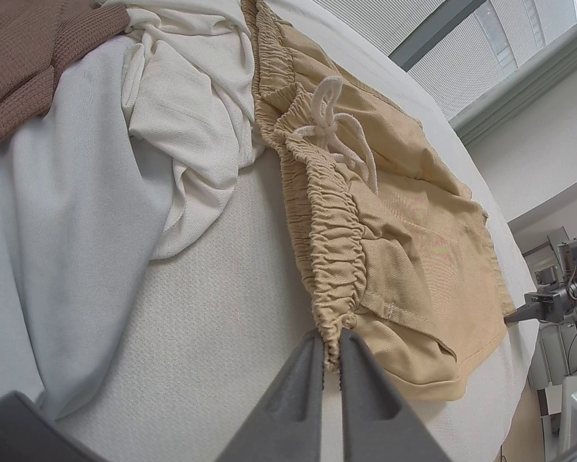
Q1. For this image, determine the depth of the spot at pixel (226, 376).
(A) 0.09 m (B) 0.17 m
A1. A

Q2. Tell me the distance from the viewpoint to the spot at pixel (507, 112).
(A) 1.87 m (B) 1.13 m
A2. B

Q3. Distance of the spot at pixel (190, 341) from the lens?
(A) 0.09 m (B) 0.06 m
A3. A

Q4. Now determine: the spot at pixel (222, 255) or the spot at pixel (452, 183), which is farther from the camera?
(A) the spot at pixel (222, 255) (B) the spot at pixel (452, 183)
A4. B

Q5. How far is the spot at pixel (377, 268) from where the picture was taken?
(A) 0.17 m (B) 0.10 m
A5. B

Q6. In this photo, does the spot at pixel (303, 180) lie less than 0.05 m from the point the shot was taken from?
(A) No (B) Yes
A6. A

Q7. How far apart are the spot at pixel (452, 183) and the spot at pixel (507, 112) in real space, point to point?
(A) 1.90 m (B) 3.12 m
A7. A

